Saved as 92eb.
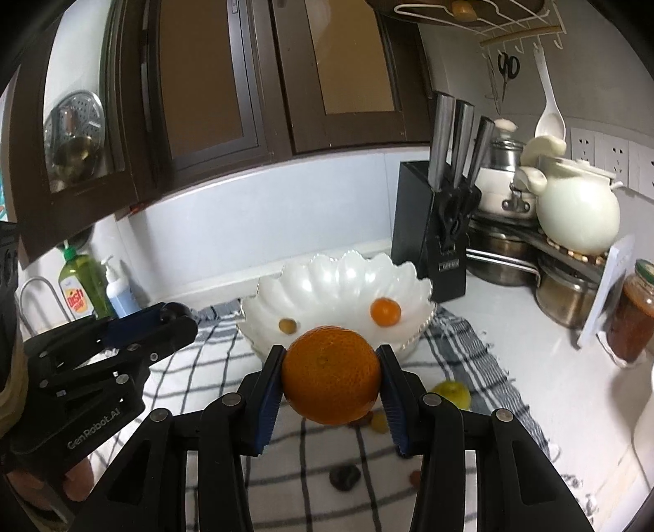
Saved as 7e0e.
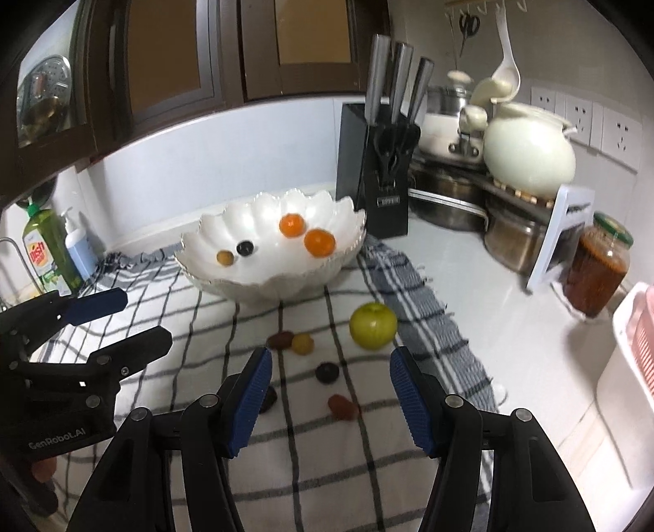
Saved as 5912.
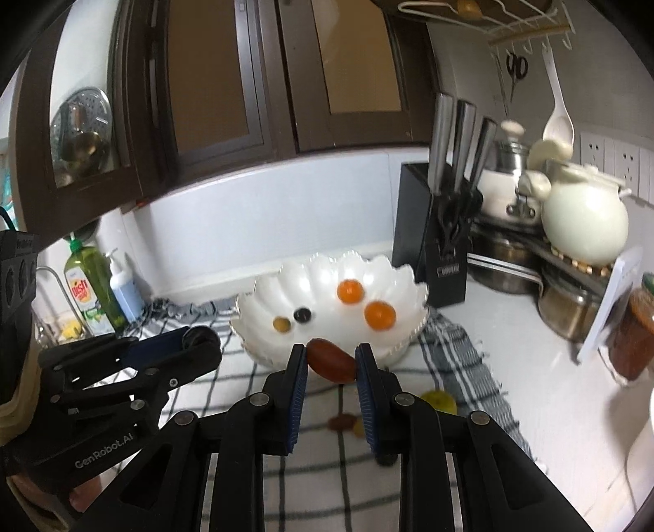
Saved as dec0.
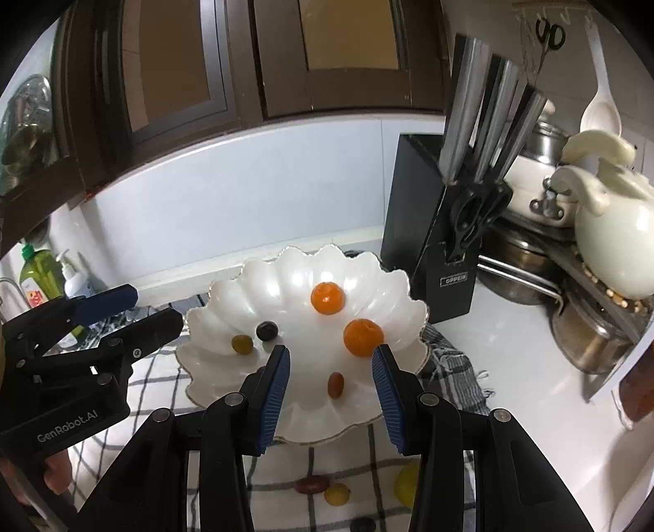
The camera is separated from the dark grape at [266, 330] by 308 mm.
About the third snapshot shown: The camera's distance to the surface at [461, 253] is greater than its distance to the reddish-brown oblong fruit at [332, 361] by 256 mm.
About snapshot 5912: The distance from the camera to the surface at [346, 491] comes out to 166 mm.
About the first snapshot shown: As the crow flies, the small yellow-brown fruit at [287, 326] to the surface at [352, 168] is 320 mm.
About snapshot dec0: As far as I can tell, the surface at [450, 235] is 251 mm from the camera.
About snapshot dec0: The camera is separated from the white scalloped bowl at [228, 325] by 323 mm.
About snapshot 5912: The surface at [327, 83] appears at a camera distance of 451 mm.
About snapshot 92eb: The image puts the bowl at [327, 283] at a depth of 471 mm.
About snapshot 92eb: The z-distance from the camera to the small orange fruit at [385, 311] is 356 mm.
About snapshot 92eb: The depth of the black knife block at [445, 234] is 350 mm.
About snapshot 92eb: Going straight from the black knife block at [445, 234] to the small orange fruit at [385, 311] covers 147 mm.
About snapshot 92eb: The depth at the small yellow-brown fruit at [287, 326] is 379 mm.
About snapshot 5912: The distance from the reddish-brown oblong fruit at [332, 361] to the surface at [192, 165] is 625 mm.
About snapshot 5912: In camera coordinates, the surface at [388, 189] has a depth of 497 mm.
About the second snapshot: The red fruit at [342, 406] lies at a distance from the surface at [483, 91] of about 432 mm.
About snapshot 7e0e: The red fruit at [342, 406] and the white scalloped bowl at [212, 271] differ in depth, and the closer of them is the red fruit.
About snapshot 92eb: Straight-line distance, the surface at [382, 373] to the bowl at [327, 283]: 375 mm.
